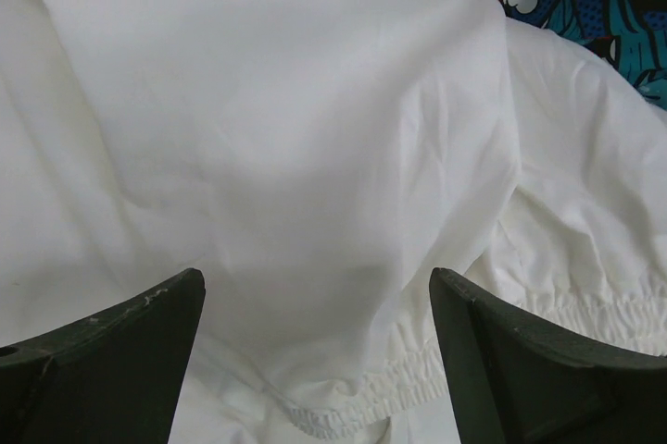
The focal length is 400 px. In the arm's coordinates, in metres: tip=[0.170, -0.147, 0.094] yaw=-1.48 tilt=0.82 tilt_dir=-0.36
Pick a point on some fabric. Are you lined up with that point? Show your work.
Fabric: pixel (660, 37)
Where the gripper would land, going straight down: (292, 260)
Offset right in the picture: about 0.174 m
Offset up in the picture: about 0.103 m
Picture right, in the arm's axes = (cos(yaw), sin(yaw)) = (cos(-1.48), sin(-1.48)) = (0.091, -0.996)
Picture up, in the arm's axes = (-sin(yaw), cos(yaw)) = (0.996, 0.091)
Move = offset right * picture right + offset up * picture up = 0.174 * (0.091, -0.996) + 0.103 * (0.996, 0.091) = (0.118, -0.164) m
Target = tip + move = (0.170, -0.147) + (0.118, -0.164) = (0.288, -0.311) m
Length of the move = sqrt(0.118^2 + (-0.164)^2) = 0.202 m
Lined up (within 0.02 m)? 0.202 >= 0.02, so no
